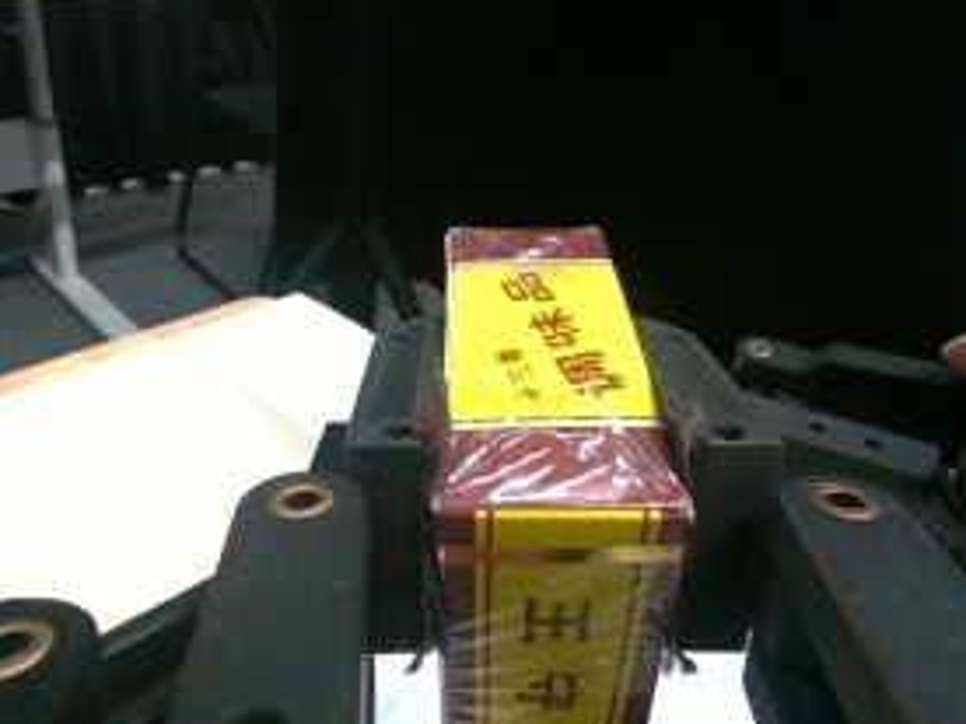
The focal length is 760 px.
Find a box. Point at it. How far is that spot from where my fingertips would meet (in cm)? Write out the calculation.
Where the fingertips would meet: at (523, 408), depth ≈ 11.4 cm
Box: at (558, 491), depth ≈ 7.3 cm
Forward = object depth - fingertip depth = 7.3 - 11.4 = -4.1 cm
Right of the fingertips ≈ 0.0 cm
Down from the fingertips ≈ 0.5 cm
Straight-line distance = √(forward² + right² + down²) = √((-4.1)² + 0.0² + 0.5²) = 4.1 cm
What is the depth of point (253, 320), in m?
0.585
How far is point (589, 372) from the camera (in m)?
0.086
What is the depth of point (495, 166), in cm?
131.8
